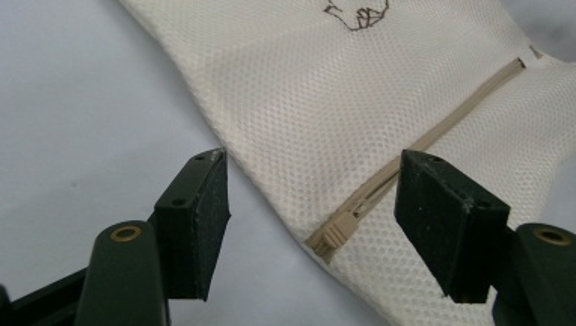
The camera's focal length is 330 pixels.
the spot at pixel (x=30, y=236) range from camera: 13 cm
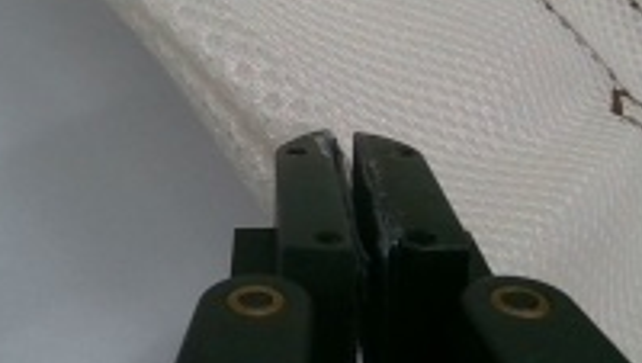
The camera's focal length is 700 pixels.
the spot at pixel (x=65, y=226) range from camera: 14 cm
